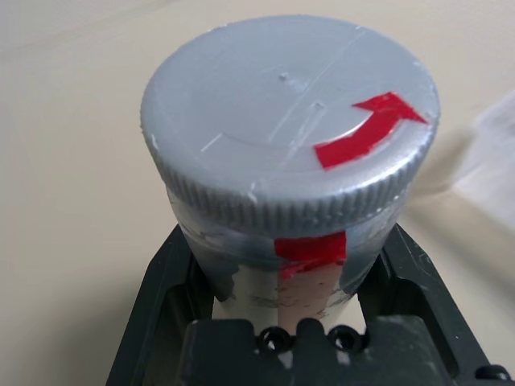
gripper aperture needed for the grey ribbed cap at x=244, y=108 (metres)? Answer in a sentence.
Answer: A gripper closing on the grey ribbed cap at x=244, y=108 needs an opening of about 0.054 meters.
